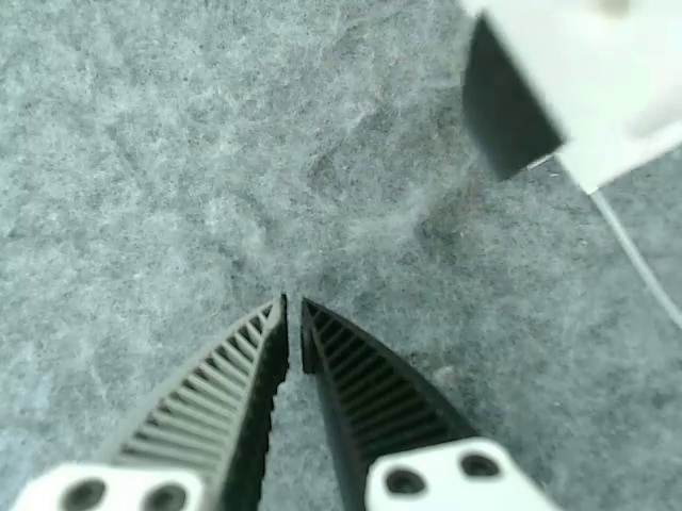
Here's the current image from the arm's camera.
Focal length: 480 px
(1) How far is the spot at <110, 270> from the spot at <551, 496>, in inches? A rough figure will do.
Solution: About 6 inches.
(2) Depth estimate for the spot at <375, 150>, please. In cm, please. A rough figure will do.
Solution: About 15 centimeters.
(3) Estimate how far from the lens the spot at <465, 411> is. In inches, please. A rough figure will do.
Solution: About 5 inches.
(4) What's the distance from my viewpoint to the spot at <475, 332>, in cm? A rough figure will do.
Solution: About 14 centimeters.
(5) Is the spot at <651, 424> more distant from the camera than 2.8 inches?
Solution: Yes.
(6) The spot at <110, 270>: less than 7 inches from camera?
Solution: Yes.
